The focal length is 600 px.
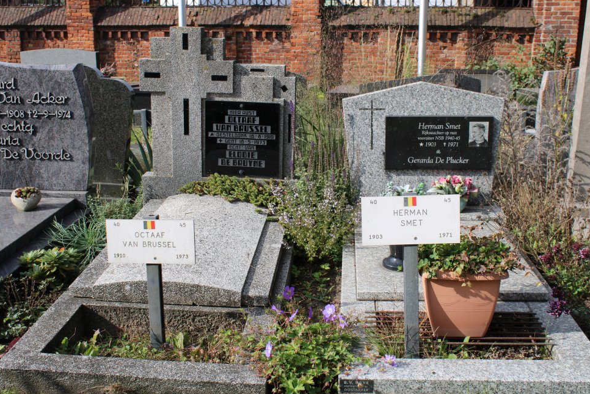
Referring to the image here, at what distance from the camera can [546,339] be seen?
3522 millimetres

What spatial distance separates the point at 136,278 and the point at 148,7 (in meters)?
12.5

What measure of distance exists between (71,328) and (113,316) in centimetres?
28

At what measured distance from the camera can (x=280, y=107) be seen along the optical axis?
18.8ft

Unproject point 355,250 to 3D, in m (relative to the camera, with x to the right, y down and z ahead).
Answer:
(0.49, 0.43, 4.90)

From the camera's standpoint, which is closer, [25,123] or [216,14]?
[25,123]

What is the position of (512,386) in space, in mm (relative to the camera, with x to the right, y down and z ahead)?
(1093, 953, 3036)

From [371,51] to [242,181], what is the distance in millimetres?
8435

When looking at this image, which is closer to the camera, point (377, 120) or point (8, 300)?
point (8, 300)

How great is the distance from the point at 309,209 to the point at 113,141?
8.87 ft

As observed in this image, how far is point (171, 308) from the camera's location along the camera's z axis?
399 centimetres

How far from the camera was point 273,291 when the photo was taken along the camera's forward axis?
14.2 ft

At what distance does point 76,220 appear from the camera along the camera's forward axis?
5622 millimetres

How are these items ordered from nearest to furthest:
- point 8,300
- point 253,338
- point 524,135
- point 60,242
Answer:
point 253,338 < point 8,300 < point 60,242 < point 524,135

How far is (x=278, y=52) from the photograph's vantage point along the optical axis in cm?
1443

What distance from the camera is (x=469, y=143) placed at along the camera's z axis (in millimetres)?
5755

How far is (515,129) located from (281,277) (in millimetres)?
3007

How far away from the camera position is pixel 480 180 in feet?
19.3

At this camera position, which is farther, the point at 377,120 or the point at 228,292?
the point at 377,120

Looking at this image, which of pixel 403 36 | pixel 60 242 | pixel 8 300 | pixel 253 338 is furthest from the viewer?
pixel 403 36

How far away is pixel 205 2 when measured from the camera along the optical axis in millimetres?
15033

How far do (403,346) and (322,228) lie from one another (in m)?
1.70

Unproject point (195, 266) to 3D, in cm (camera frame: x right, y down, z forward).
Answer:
(-70, 49, 423)
